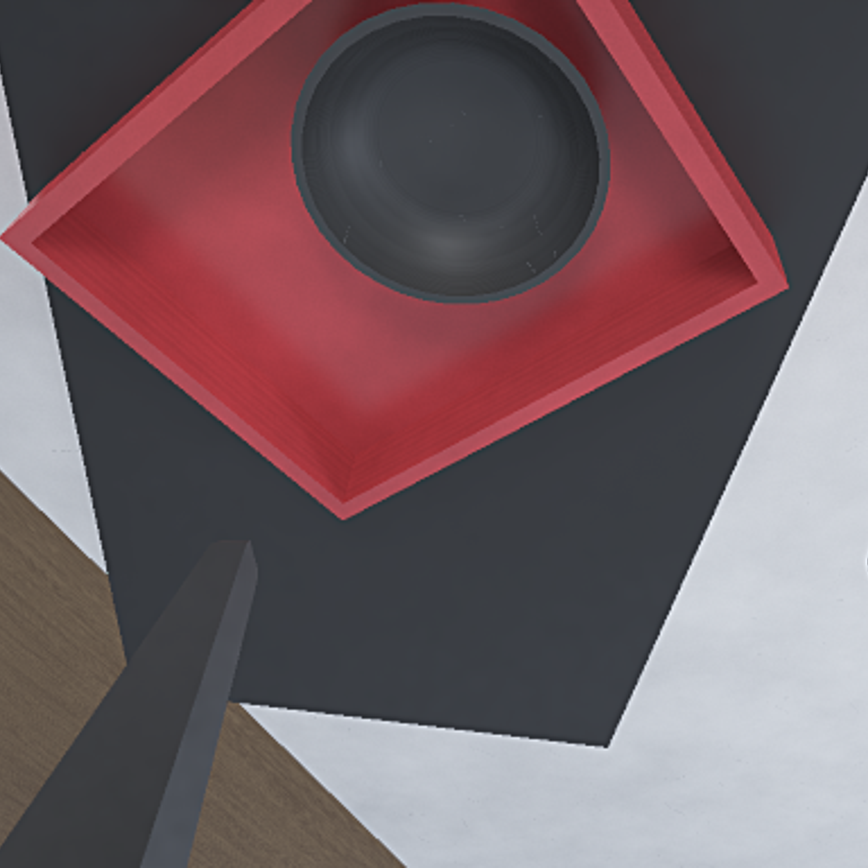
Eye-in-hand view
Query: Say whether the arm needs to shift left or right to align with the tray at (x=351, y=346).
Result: left
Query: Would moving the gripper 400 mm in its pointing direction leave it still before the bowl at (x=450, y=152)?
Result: No
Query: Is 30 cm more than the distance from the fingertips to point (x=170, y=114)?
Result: Yes
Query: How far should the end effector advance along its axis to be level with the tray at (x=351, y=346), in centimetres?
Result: 17.8
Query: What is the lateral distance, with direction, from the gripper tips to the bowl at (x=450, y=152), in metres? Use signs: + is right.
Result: -0.023
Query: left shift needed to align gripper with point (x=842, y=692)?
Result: No
